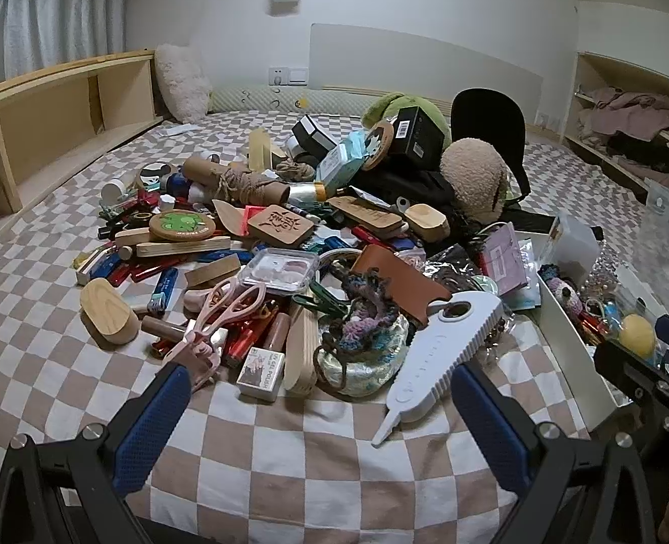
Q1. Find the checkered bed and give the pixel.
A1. (x=302, y=465)

